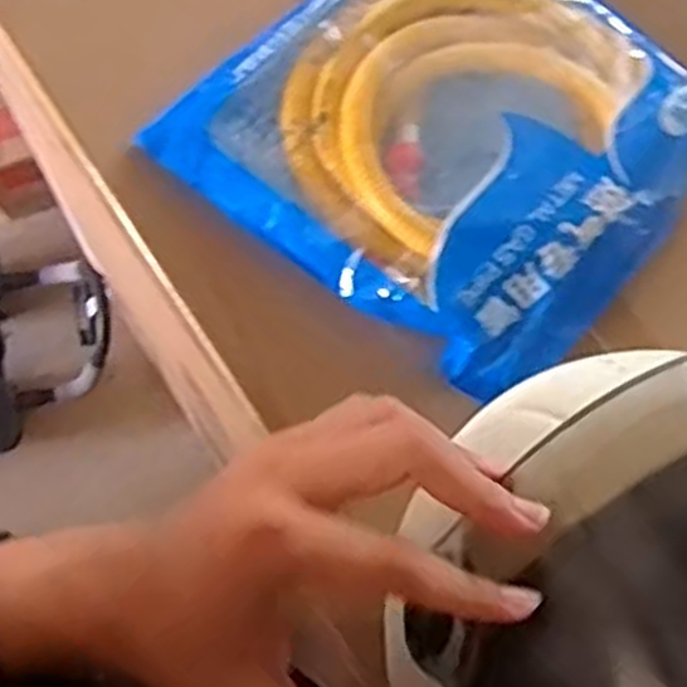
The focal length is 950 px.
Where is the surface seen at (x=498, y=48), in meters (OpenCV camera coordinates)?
(0.098, -0.188, 0.613)

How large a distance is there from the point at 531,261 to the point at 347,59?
176mm

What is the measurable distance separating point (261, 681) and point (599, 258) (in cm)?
35.4

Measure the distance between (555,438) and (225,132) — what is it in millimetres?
331

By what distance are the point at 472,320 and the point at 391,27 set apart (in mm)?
202

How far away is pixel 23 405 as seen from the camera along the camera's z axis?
1.480 meters

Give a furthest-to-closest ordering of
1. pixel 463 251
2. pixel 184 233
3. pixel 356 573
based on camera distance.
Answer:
pixel 184 233, pixel 463 251, pixel 356 573

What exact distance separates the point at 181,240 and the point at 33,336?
3.482ft

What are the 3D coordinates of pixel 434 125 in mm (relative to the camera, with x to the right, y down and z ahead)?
(57, -137, 599)

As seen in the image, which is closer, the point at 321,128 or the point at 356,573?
the point at 356,573

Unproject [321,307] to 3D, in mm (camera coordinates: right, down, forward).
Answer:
(-14, -23, 603)

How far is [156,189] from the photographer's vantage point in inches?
24.06

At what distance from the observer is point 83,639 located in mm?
337

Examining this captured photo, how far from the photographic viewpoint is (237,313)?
0.610m

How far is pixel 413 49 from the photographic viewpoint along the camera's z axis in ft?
2.001

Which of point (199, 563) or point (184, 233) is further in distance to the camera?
point (184, 233)

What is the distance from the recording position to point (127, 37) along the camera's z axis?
0.638 m

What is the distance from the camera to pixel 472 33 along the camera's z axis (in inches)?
24.24

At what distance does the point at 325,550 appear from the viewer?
303mm

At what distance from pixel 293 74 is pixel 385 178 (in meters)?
0.097

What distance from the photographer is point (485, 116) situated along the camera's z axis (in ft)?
1.955

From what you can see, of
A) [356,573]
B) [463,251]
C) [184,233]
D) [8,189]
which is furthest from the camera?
[8,189]
